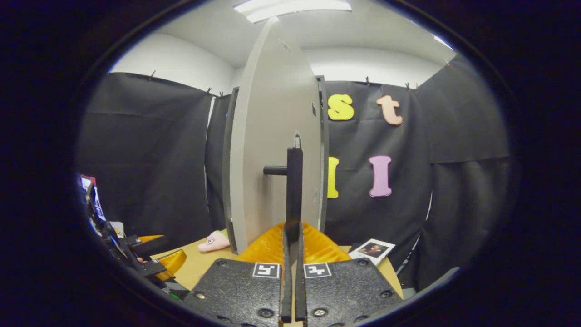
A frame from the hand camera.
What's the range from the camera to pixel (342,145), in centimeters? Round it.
~77 centimeters
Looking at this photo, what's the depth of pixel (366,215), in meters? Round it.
~0.69 meters
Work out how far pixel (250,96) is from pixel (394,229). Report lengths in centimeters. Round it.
~95 centimeters
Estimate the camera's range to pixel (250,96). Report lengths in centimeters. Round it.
~12 centimeters
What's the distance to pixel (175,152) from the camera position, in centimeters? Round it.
~70 centimeters
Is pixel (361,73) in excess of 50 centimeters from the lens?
yes
